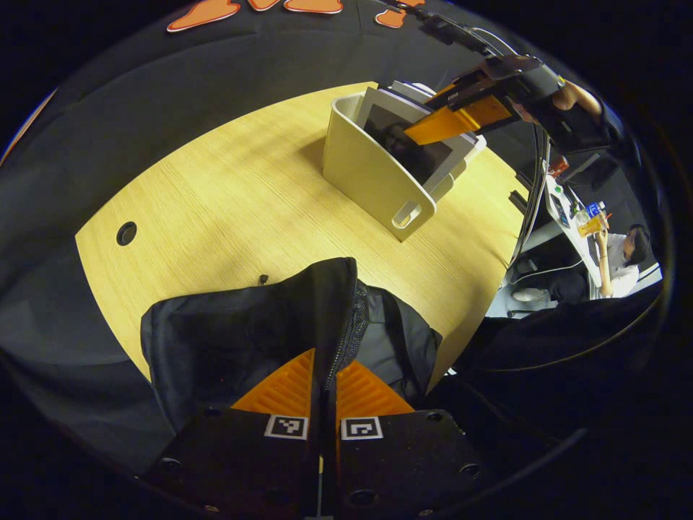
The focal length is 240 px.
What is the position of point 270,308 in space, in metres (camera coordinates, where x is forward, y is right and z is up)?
(0.298, -0.104, -0.075)

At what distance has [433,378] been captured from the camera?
0.37 metres

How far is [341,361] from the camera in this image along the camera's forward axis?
0.12m

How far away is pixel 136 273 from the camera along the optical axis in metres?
0.29

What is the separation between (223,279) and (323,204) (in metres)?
0.23

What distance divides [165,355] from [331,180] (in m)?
0.44

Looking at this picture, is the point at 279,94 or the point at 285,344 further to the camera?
the point at 279,94

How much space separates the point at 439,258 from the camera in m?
0.44

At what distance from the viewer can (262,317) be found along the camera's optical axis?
0.952 feet

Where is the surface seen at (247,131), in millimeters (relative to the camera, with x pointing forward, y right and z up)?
(432, -223, 349)

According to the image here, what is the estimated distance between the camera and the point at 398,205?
353 millimetres

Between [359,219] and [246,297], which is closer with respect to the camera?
[246,297]

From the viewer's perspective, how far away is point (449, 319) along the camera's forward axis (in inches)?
16.05

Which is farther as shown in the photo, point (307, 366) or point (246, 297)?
point (246, 297)

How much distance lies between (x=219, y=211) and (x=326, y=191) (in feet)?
0.67

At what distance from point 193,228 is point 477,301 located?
58.7 centimetres

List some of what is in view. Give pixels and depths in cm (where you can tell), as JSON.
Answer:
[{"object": "person", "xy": [619, 256]}, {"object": "wooden table", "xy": [222, 195], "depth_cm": 37.2}, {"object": "white bookshelf", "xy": [367, 173], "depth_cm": 33.8}, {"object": "black schoolbag", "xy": [237, 339], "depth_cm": 26.9}]

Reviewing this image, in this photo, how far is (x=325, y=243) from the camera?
0.39 metres
